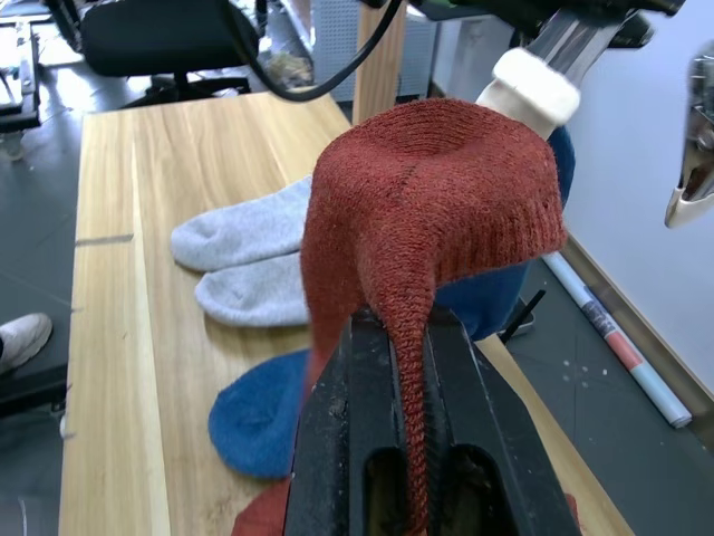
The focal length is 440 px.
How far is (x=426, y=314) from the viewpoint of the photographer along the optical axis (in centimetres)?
7.7

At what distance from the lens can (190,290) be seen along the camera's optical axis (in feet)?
1.132

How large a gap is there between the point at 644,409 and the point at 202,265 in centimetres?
110.2

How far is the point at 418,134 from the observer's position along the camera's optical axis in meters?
0.106

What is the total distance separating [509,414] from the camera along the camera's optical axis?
6.4 cm

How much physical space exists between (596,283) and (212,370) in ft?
3.955

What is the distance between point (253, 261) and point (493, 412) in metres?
0.316

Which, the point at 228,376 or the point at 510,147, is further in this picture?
the point at 228,376

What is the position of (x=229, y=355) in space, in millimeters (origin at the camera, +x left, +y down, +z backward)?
(90, 61, -308)

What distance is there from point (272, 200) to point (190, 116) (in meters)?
0.201

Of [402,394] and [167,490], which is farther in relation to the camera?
[167,490]

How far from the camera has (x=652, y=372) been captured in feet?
3.420

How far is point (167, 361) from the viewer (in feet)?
0.999

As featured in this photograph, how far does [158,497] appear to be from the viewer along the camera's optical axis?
244mm

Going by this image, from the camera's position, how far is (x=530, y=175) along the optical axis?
0.092 meters

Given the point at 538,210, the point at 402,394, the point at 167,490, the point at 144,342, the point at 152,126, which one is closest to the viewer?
the point at 402,394

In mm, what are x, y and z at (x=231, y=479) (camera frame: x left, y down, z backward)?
(73, 122, -253)

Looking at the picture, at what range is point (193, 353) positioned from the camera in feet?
1.016

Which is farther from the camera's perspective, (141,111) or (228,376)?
(141,111)

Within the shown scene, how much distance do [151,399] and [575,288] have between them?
1.201 m

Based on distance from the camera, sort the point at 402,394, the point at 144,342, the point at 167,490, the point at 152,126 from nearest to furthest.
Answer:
the point at 402,394 < the point at 167,490 < the point at 144,342 < the point at 152,126

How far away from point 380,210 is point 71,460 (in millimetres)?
266

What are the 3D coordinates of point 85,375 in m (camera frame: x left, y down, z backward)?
(0.181, 0.071, -0.289)
